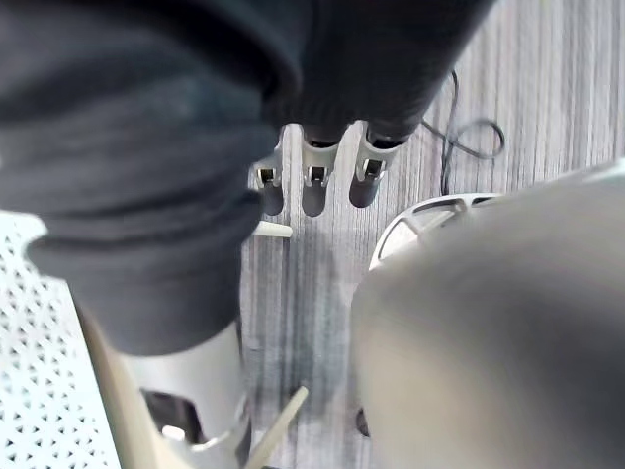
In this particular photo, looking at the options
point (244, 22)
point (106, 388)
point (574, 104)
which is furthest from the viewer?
point (574, 104)

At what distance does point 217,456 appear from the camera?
70 millimetres

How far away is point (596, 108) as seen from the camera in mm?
513

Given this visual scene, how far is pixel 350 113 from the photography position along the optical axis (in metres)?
0.076

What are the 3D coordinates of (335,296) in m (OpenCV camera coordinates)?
(0.049, 0.130, 0.618)

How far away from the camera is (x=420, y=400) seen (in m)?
0.132

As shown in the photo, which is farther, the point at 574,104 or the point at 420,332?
the point at 574,104

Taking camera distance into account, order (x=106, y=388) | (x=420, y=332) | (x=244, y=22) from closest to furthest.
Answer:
(x=244, y=22)
(x=420, y=332)
(x=106, y=388)

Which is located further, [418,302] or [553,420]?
[418,302]

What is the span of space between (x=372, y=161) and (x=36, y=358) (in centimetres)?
29.5

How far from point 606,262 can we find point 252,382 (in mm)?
704

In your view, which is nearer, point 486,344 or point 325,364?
point 486,344

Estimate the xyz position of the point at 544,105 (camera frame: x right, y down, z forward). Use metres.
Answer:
(0.403, -0.224, 0.531)

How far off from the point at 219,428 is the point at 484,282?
9.5 centimetres

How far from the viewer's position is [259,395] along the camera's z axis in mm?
662

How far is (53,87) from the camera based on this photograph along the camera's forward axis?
1.31 inches

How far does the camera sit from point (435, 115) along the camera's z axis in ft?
1.877

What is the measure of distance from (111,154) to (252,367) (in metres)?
0.711

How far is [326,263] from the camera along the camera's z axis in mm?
622

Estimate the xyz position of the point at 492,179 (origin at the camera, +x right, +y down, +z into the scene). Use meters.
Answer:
(0.327, -0.099, 0.551)

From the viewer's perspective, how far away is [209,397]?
0.204 ft

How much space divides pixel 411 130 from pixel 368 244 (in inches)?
20.24

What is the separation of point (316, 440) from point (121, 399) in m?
0.524
